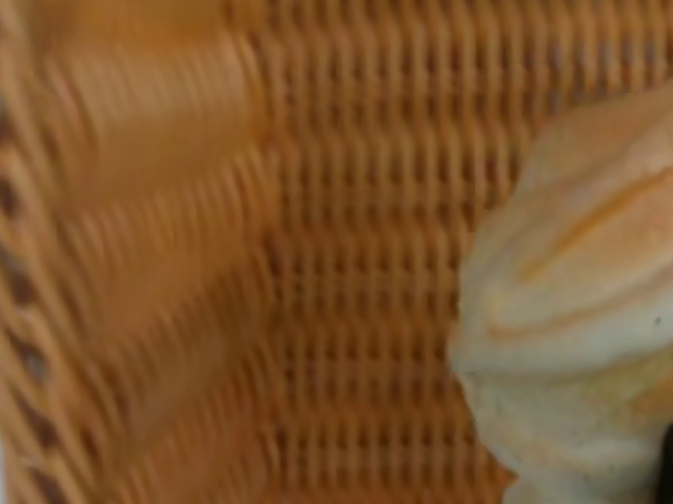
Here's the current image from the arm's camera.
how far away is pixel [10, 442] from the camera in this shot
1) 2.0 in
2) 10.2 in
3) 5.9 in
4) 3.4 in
3) 5.9 in

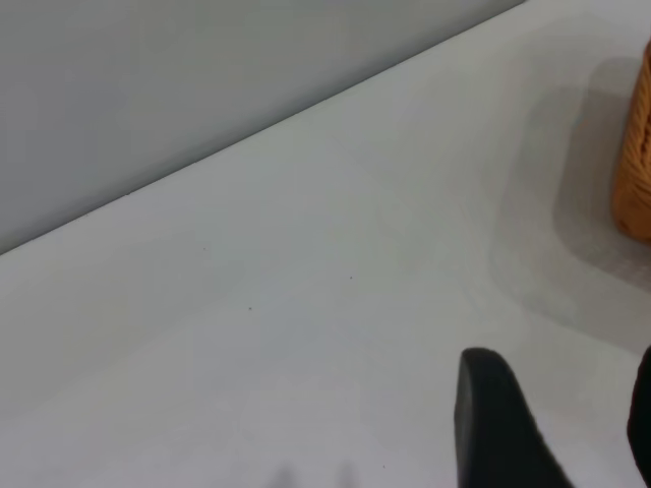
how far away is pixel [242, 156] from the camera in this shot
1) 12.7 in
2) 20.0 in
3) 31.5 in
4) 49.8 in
2) 20.0 in

